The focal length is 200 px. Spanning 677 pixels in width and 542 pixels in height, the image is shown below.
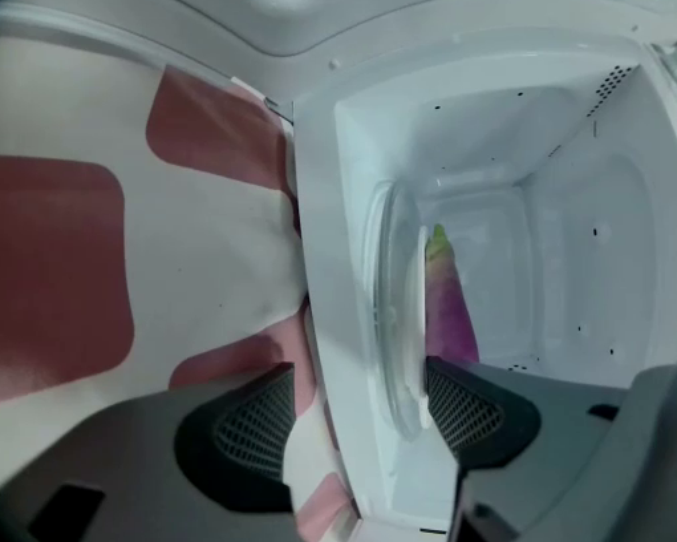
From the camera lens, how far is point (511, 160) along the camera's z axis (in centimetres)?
16.8

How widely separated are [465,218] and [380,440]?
30.2 centimetres

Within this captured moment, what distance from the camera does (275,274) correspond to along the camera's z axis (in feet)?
0.357

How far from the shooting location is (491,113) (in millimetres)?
102

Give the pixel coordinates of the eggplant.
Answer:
(451, 308)

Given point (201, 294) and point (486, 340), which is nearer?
point (201, 294)

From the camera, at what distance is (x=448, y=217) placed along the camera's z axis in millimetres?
279

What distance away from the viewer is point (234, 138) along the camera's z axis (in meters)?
0.086

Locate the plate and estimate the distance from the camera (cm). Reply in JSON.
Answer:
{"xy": [389, 314], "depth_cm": 10.7}

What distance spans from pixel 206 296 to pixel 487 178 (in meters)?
0.325

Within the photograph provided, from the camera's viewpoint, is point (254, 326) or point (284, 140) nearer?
point (254, 326)

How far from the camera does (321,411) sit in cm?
12.9

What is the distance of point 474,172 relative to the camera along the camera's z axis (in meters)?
0.212

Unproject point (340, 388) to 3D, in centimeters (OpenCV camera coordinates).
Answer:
(0.0, 6.4, 10.1)

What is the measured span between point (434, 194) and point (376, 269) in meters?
0.233

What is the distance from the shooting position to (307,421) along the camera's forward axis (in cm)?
11.5

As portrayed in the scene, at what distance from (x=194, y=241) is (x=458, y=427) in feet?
0.420

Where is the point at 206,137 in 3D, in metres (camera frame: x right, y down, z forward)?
(-0.062, -0.060, 0.073)
